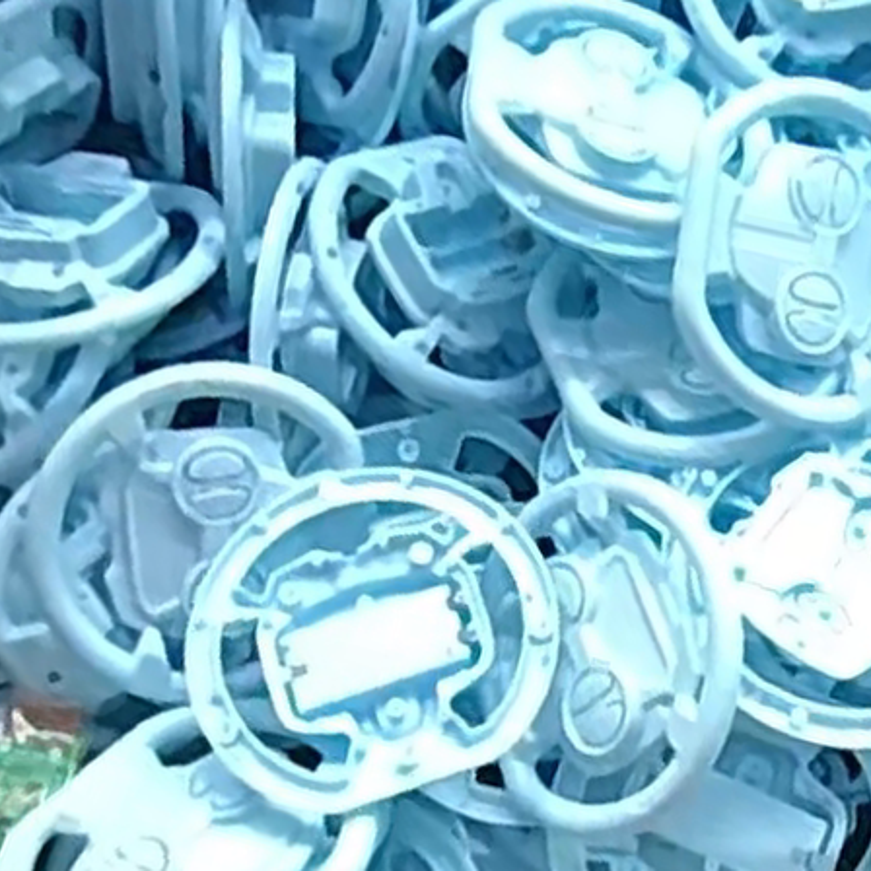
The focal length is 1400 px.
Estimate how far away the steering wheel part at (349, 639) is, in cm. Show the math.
Endpoints: (185, 639), (559, 639)
True size ~ 11.2 cm
Size in pixels = 559 - 185 = 374 px
Depth = focal length * true size / size in pixels = 1400 * 11.2 / 374 = 41.9 cm
